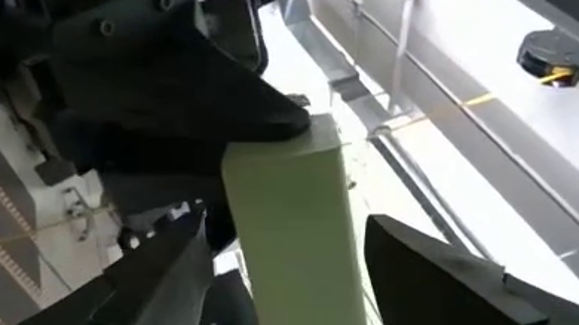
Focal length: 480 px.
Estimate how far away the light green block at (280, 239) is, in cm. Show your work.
Physical span ≈ 2.8 cm
Edges: (241, 246), (351, 229)
Span in pixels = sqrt((351 - 241)^2 + (246 - 229)^2) = 111 px
Distance = focal length * physical span / span in pixels = 480 * 2.8 / 111 = 12.1 cm
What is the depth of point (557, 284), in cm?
292.5
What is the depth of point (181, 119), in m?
0.139
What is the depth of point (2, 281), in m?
3.109
